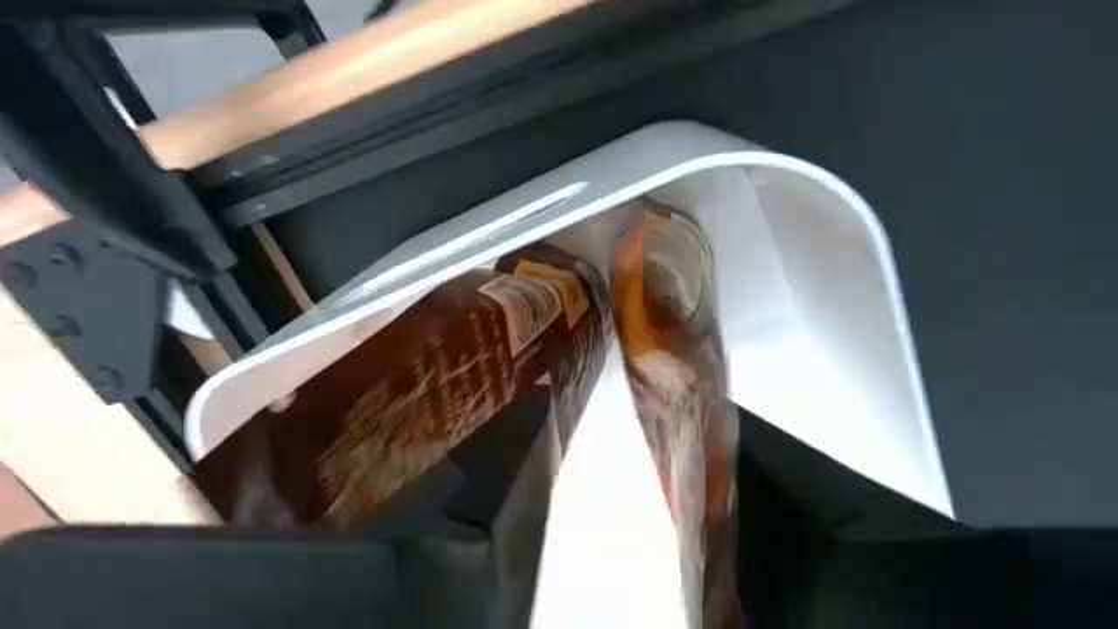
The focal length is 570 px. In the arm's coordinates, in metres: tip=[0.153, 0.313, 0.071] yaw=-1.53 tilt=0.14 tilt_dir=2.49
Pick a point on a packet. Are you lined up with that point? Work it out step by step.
Packet: pixel (676, 437)
Where the gripper would land: (618, 293)
Gap right in the image ≈ 0.009 m
Gap up in the image ≈ 0.011 m (as if seen from straight overhead; perspective puts the point's pixel below the landing spot)
Image right, in the arm's axes = (cos(yaw), sin(yaw)) = (cos(-1.53), sin(-1.53)) = (0.041, -0.999)
Image up, in the arm's axes = (-sin(yaw), cos(yaw)) = (0.999, 0.041)
Move = gap right × image right + gap up × image up = 0.009 × (0.041, -0.999) + 0.011 × (0.999, 0.041) = (0.011, -0.009) m
New position = tip + move = (0.153, 0.313) + (0.011, -0.009) = (0.164, 0.304) m
Distance to move = √(0.011² + (-0.009)²) = 0.014 m
Lined up (within 0.02 m)? 0.014 < 0.02, so yes
